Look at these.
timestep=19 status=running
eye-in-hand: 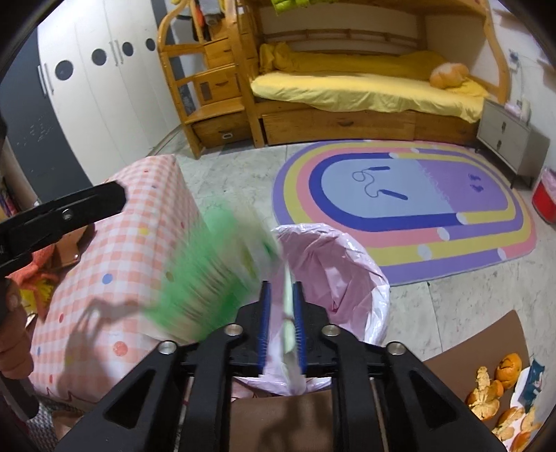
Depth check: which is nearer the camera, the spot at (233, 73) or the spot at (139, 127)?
spot at (233, 73)
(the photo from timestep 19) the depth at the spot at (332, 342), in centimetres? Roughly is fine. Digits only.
7
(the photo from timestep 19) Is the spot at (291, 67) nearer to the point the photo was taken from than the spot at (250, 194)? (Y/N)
N.
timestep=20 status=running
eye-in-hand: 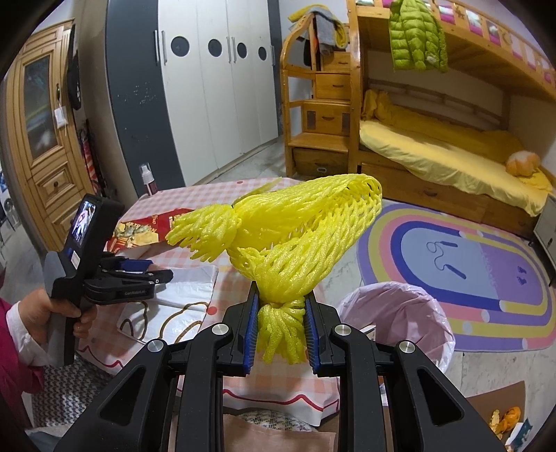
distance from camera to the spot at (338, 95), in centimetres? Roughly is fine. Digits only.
155
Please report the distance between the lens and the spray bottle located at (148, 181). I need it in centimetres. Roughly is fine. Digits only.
49
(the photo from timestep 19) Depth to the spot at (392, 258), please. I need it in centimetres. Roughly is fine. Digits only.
60
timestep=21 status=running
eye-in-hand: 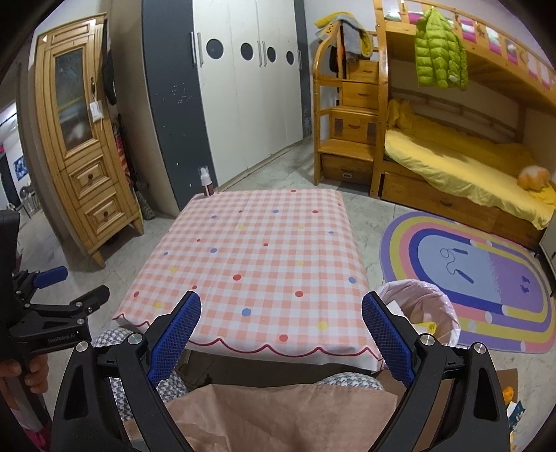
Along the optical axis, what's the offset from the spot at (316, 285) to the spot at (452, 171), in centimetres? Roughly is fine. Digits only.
63
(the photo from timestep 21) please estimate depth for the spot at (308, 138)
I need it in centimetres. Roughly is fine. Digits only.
265
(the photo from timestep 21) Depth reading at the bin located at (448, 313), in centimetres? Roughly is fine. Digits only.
40
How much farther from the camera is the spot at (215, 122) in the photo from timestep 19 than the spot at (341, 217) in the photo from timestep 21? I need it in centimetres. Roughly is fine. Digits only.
69
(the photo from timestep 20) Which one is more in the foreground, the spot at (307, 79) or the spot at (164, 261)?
spot at (164, 261)
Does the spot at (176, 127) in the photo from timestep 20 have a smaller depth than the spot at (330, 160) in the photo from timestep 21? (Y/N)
Y.
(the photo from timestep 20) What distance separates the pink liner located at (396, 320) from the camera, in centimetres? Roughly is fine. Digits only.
44
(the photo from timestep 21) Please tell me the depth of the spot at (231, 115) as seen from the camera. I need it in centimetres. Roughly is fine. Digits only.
141
